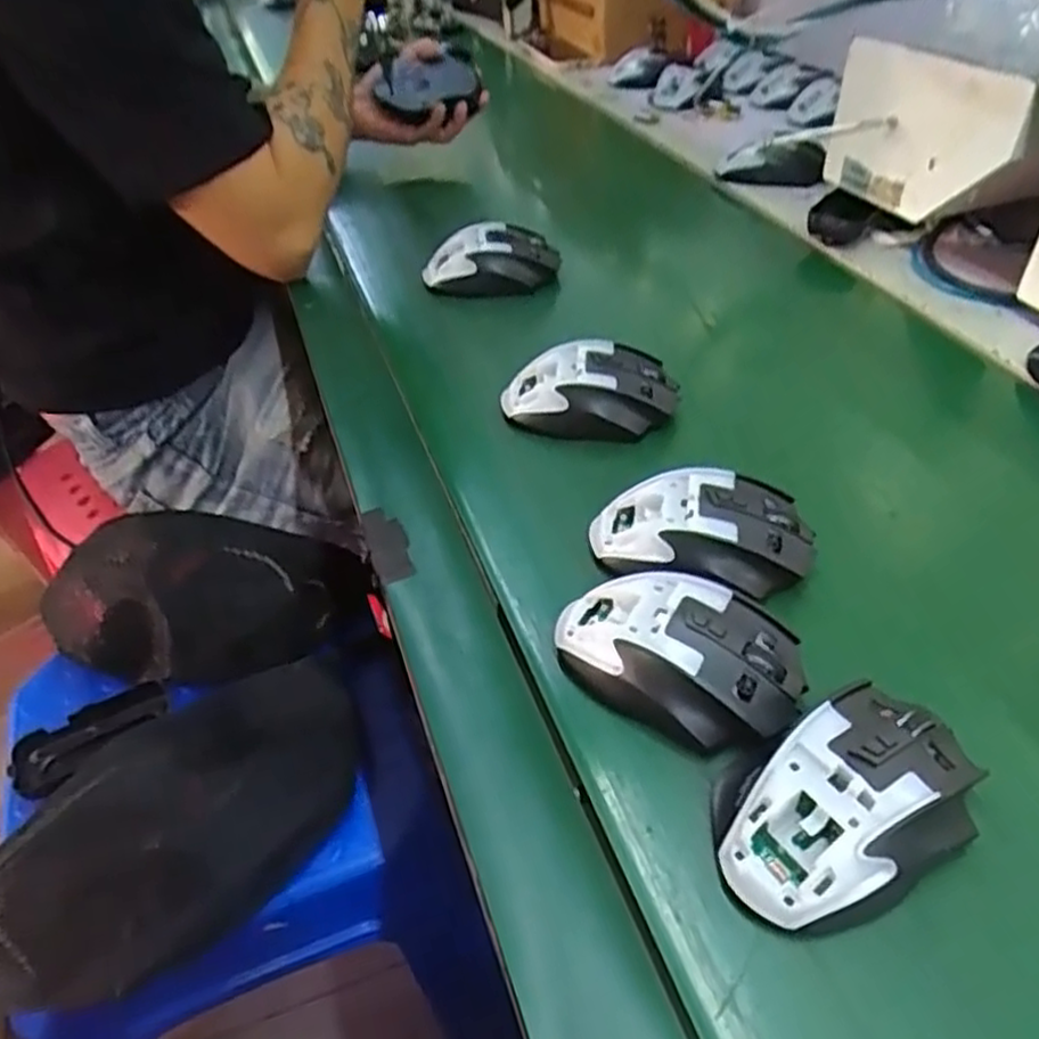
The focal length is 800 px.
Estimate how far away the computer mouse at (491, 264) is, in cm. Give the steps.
Opposite edges: (423, 267), (560, 267)
True span: about 11.8 cm
Apparent span = 560 - 423 = 137 px
Distance = focal length * true span / apparent span = 800 * 11.8 / 137 = 68.9 cm
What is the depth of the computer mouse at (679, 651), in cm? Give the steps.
Opposite edges: (566, 605), (794, 721)
True span: about 12.0 cm
Apparent span = sqrt((794 - 566)^2 + (721 - 605)^2) = 256 px
Distance = focal length * true span / apparent span = 800 * 12.0 / 256 = 37.5 cm
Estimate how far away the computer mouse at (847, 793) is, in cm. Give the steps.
Opposite edges: (732, 894), (952, 731)
True span: about 10.8 cm
Apparent span = sqrt((952 - 732)^2 + (894 - 731)^2) = 274 px
Distance = focal length * true span / apparent span = 800 * 10.8 / 274 = 31.5 cm
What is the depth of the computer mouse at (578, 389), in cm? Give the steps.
Opposite edges: (500, 394), (678, 398)
True span: about 11.9 cm
Apparent span = sqrt((678 - 500)^2 + (398 - 394)^2) = 178 px
Distance = focal length * true span / apparent span = 800 * 11.9 / 178 = 53.5 cm
